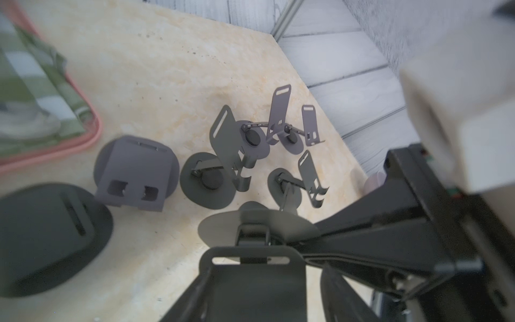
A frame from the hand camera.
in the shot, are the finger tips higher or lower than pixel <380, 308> higher
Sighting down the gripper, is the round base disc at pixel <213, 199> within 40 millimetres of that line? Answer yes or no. no
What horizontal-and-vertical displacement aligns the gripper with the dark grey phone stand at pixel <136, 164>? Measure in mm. 140 millimetres to the left, 4 millimetres up
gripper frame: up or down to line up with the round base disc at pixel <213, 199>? down
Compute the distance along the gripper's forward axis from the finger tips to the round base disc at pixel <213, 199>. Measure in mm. 147 millimetres
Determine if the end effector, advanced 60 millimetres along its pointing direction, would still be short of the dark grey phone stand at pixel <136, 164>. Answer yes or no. yes
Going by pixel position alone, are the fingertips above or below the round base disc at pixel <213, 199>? below
